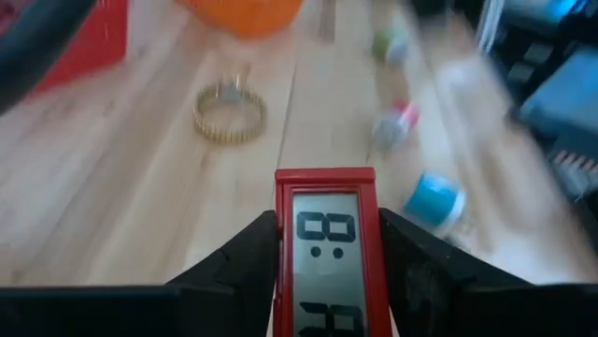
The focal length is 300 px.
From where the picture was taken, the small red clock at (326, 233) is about 9.3 cm away.
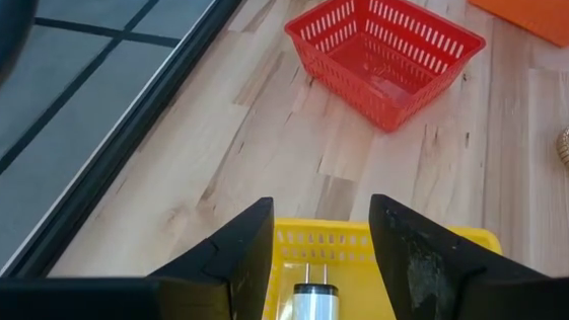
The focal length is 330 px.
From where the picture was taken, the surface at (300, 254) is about 24.1 cm away.
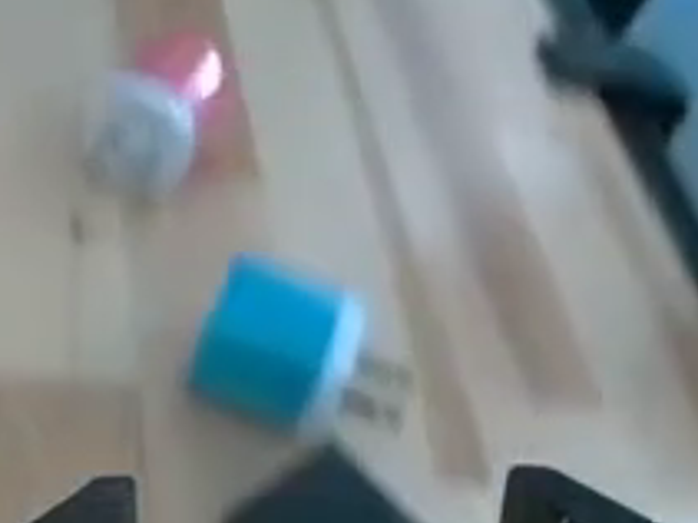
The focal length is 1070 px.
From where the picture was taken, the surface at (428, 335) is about 29.8 cm away.
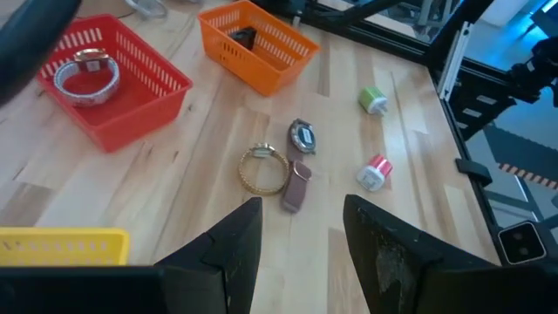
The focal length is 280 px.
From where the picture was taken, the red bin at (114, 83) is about 31.9 cm away.
